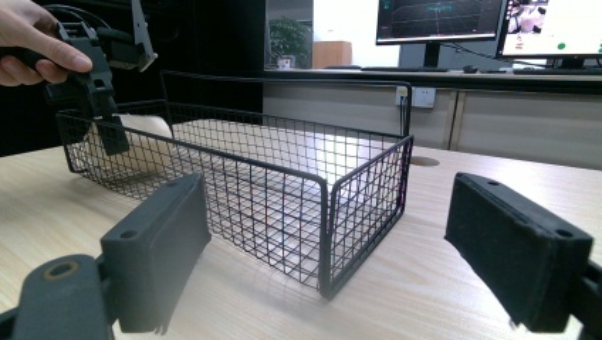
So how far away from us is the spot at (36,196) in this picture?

Roughly 33.0 centimetres from the viewpoint.

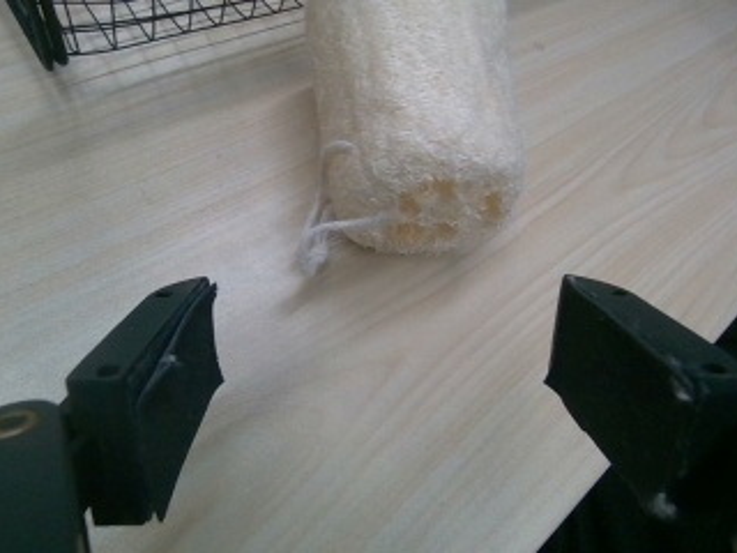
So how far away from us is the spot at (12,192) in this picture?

Roughly 14.4 centimetres from the viewpoint.

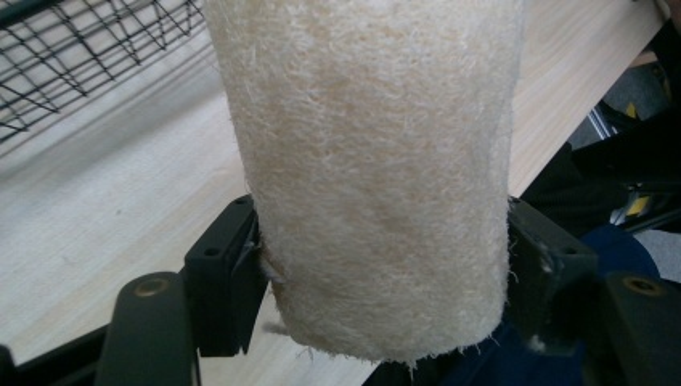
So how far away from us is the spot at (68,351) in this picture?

Roughly 5.9 centimetres from the viewpoint.

